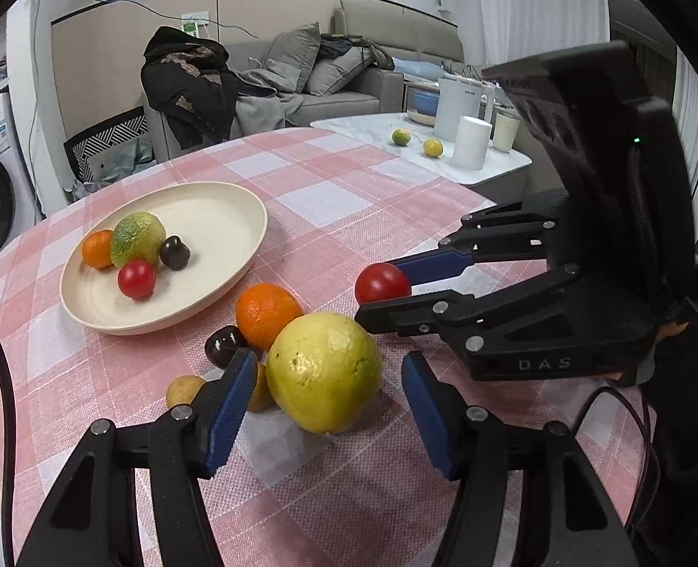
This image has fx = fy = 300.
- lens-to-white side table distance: 1.001 meters
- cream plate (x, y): column 221, row 217
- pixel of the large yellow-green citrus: column 326, row 372
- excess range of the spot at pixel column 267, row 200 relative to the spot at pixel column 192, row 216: 0.049 meters
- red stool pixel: not in this picture
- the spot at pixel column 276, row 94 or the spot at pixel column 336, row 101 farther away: the spot at pixel column 336, row 101
